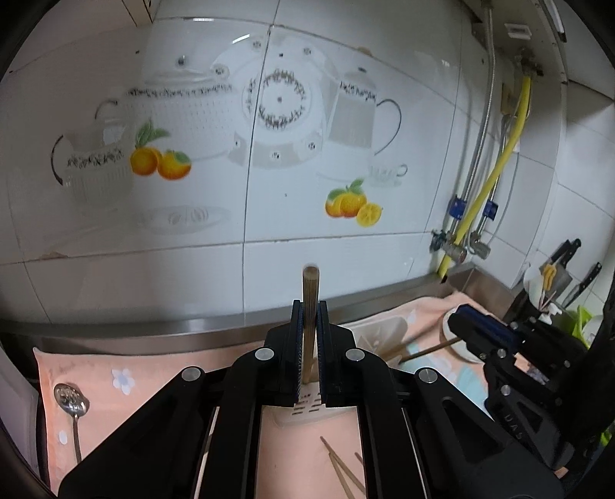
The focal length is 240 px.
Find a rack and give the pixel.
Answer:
(582, 323)

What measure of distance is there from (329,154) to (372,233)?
147 millimetres

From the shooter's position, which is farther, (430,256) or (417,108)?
(430,256)

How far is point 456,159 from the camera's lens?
14.25 inches

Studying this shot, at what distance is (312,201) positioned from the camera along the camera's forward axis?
0.280m

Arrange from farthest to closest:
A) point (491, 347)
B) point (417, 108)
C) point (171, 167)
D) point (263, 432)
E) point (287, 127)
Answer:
point (417, 108)
point (263, 432)
point (287, 127)
point (171, 167)
point (491, 347)

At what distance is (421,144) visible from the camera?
0.310 m

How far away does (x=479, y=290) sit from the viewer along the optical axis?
567 millimetres

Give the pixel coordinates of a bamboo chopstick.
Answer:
[310, 284]

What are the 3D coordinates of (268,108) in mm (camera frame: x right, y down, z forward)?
(-41, -140, 205)

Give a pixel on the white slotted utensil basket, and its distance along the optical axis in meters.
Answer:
[308,413], 0.252 meters

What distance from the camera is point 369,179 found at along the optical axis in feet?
0.987

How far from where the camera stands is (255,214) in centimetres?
25.7

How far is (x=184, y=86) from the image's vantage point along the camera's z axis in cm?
15.8

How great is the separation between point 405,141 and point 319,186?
0.151 m

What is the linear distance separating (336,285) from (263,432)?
255mm

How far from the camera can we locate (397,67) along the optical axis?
0.231 metres

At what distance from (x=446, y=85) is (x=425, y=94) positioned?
0.066 m

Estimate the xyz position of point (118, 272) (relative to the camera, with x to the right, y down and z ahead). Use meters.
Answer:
(-0.223, 0.029, 0.209)

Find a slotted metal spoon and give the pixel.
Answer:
[71,399]

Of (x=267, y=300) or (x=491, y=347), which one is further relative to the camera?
(x=267, y=300)

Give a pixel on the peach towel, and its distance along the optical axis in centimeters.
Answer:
(154, 369), 24.2 centimeters
